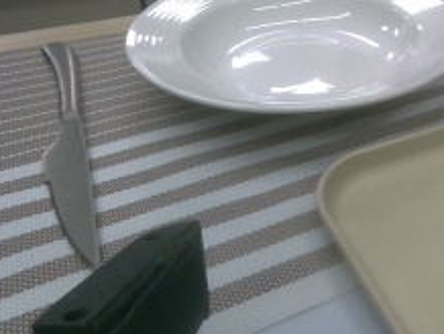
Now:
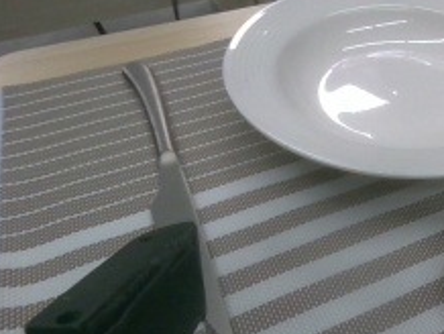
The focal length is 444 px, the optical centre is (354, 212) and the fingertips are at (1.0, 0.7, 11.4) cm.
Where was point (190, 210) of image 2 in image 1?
[83, 160]
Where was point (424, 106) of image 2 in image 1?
[320, 68]
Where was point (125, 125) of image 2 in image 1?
[35, 93]
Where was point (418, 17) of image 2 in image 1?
out of view
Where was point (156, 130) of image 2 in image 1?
[63, 94]
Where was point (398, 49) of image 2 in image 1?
[300, 26]
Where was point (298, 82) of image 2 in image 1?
[203, 53]
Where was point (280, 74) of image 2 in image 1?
[184, 45]
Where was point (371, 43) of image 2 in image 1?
[275, 23]
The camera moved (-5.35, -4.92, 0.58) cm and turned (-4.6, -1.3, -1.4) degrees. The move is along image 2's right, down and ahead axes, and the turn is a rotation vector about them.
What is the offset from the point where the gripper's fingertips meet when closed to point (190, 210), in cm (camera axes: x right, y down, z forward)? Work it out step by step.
Match in image 1: (83, 160)
Lens distortion: small
Without the rotation = (83, 160) rotated by (4.6, 1.3, 1.4) degrees = (95, 118)
Shift in x = 95 - 190 = -95 px
Pixels from centre = 95 - 354 = -259 px
Depth = (focal length · move right - pixels from centre · move ahead) / shift = (444 · (-5.35) - (-259) · 0.58) / (-95) = (-2375.4 - (-150.22)) / (-95) = -2225.18 / (-95) = 23.4 cm
Right of the camera = (x - centre x) · depth / focal length = (190 - 354) · 23.4 / 444 = -8.6 cm
Down from the camera = (y - centre y) · depth / focal length = (210 - 212) · 23.4 / 444 = -0.1 cm
Offset = (right, down, depth) - fingertips = (-8.6, -0.1, 23.4) - (1.0, 0.7, 11.4) = (-9.6, -0.8, 12.0) cm
Between the fingers? no
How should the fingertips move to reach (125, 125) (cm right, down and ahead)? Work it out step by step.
Match in image 1: (35, 93)
Lens distortion: small
Without the rotation = (35, 93) rotated by (4.6, 1.3, 1.4) degrees = (46, 48)
Shift in x = 46 - 125 = -79 px
Pixels from centre = 46 - 354 = -308 px
Depth = (focal length · move right - pixels from centre · move ahead) / shift = (444 · (-5.35) - (-308) · 0.58) / (-79) = (-2375.4 - (-178.64)) / (-79) = -2196.76 / (-79) = 27.8 cm
Right of the camera ≈ -14.5 cm
Down from the camera ≈ -5.5 cm
Offset = (right, down, depth) - fingertips = (-14.5, -5.5, 27.8) - (1.0, 0.7, 11.4) = (-15.5, -6.2, 16.4) cm
Between the fingers? no
